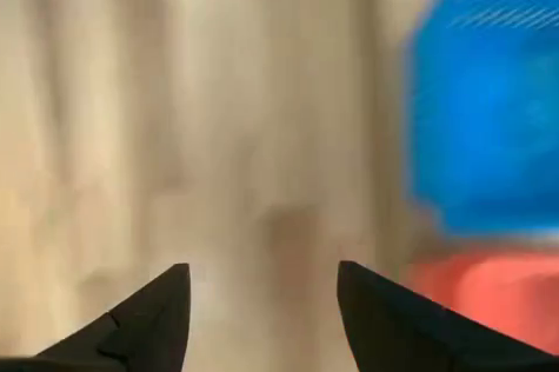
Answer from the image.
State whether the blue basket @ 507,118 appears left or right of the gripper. Right.
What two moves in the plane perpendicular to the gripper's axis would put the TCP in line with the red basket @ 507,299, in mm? Right 175 millimetres and down 89 millimetres.
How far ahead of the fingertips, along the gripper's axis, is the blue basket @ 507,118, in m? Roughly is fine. 0.16 metres.
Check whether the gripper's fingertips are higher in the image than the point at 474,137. No.
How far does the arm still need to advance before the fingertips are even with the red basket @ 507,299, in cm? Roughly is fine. 12 centimetres.
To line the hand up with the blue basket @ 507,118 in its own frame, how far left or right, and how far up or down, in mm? Right 169 millimetres and up 27 millimetres.
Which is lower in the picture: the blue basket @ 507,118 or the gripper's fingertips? The gripper's fingertips.
